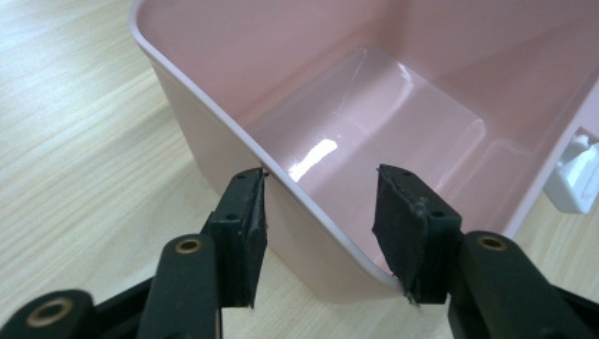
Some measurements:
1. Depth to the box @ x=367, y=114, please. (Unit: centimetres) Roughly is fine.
It's roughly 26cm from the lens.
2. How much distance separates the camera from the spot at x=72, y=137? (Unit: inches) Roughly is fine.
9in or so.
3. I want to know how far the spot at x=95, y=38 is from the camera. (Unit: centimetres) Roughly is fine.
The depth is 28cm.
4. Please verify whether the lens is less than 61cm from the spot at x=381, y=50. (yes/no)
Yes.
